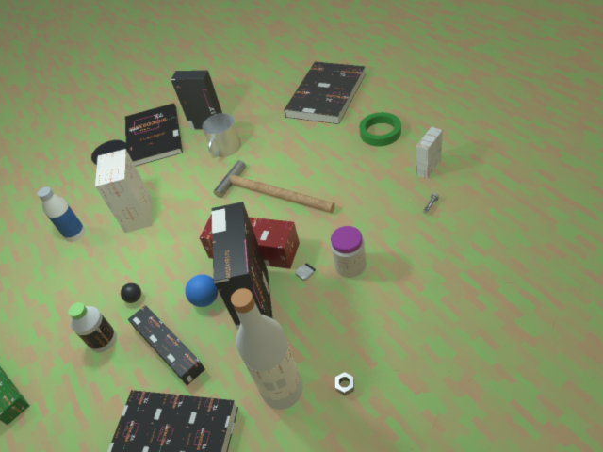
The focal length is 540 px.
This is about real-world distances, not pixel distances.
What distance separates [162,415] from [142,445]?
0.056 m

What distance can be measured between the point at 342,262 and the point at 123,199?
1.711ft

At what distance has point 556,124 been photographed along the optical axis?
1302mm

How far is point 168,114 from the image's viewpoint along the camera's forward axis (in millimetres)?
1558

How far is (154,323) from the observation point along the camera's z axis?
3.501 feet

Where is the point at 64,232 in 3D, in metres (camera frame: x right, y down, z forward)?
(-0.558, 0.014, 1.279)

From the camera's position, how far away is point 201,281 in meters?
1.081

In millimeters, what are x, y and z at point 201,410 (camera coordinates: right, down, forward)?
(-175, 320, 940)

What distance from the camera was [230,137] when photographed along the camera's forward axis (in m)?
1.386

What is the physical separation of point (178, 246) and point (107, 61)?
3.072 ft

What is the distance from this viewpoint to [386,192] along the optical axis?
1.246 meters

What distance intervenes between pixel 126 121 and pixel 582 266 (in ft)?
4.060

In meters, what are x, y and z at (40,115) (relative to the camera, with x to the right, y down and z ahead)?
(-0.812, -0.345, 1.694)

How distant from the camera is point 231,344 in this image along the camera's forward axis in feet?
3.450

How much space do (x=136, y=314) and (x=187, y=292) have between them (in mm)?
112

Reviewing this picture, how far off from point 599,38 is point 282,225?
1.084 m

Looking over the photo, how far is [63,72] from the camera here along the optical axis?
6.053 feet

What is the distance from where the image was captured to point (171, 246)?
1.245 metres
